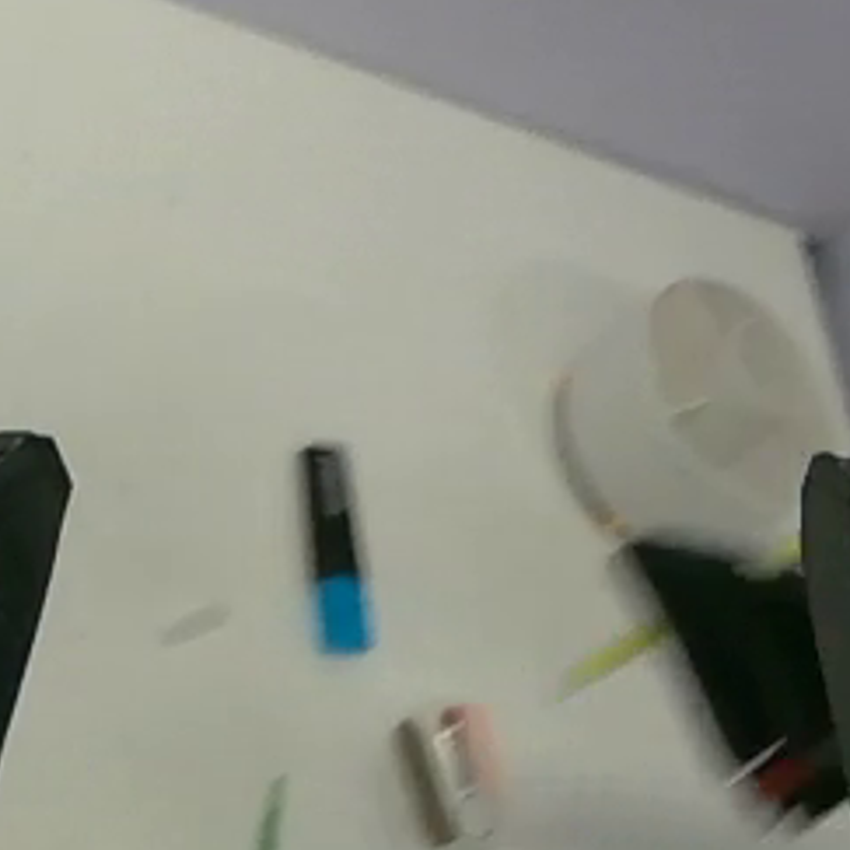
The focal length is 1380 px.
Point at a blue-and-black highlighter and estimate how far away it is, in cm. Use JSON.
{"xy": [330, 550], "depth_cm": 66.1}
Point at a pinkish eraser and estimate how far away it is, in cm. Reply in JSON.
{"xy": [459, 771], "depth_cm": 63.1}
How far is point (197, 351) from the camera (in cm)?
68.9
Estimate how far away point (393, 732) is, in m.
0.647
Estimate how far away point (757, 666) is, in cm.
41.2
